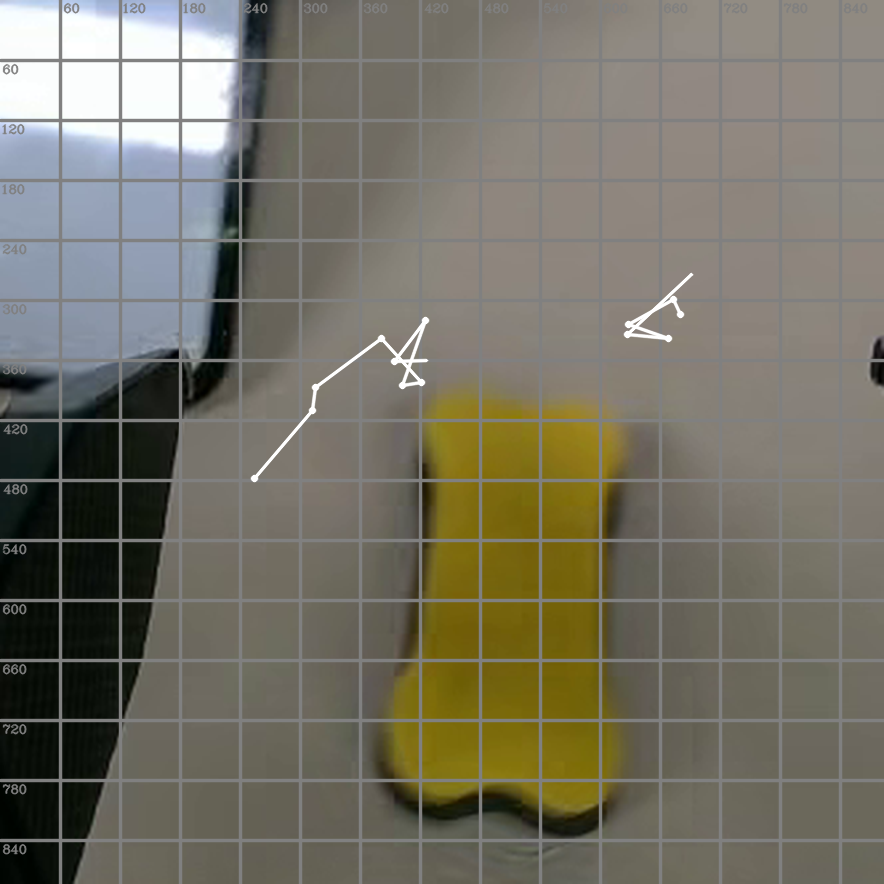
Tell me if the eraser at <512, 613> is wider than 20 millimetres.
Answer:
Yes
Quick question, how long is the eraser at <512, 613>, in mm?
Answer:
Approx. 68 millimetres
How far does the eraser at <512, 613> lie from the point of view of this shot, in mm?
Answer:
Approx. 172 millimetres
